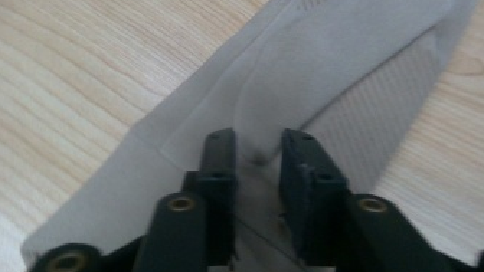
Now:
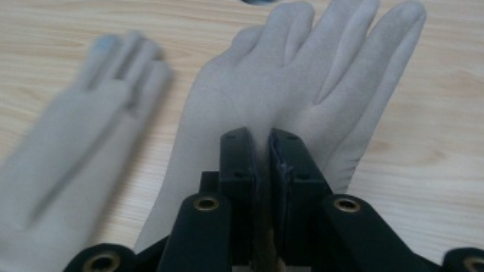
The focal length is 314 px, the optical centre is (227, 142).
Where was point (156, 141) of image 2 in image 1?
[439, 94]
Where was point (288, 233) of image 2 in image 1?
on the gripper
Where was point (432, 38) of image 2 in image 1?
out of view
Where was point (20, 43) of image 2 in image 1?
out of view
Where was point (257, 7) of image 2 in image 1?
out of view
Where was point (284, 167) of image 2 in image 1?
on the gripper
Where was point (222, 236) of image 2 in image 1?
on the gripper
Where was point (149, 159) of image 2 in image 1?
[429, 117]
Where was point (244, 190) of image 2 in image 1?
on the gripper
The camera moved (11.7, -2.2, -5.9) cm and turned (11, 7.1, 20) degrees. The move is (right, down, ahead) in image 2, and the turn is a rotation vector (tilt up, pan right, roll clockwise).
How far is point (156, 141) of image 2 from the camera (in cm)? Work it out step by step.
Same point in image 1: (439, 94)
Lens distortion: small
Corrected for the turn = (439, 94) rotated by (-11, -7.1, -20) degrees = (366, 98)
Parallax in x = 366 - 156 = 210 px
Pixels from centre = 366 - 227 = 139 px
Depth = (focal length * move right - pixels from centre * move ahead) / parallax = (314 * 11.7 - 139 * (-5.9)) / 210 = (3673.8 - (-820.1)) / 210 = 4493.9 / 210 = 21.4 cm
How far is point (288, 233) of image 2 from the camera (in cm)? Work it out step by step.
Same point in image 1: it moves with the camera, so can't triangulate
Estimated depth ~ 7.9 cm
